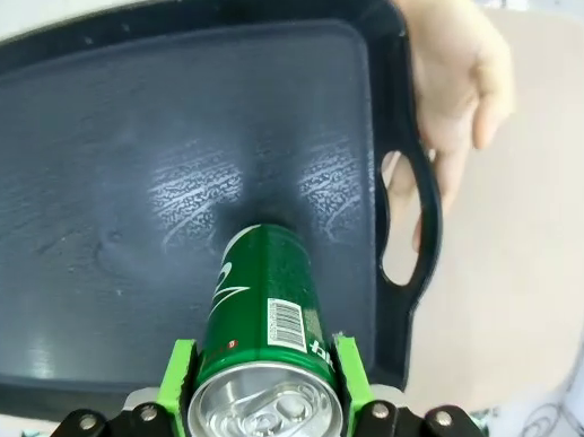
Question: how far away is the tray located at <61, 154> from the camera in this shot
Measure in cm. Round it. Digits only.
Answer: 26

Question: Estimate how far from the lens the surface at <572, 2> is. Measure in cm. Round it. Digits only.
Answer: 123

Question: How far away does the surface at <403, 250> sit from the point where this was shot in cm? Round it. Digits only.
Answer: 50

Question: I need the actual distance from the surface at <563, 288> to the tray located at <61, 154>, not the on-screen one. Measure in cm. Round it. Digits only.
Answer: 65

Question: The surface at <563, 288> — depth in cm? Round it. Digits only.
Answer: 53

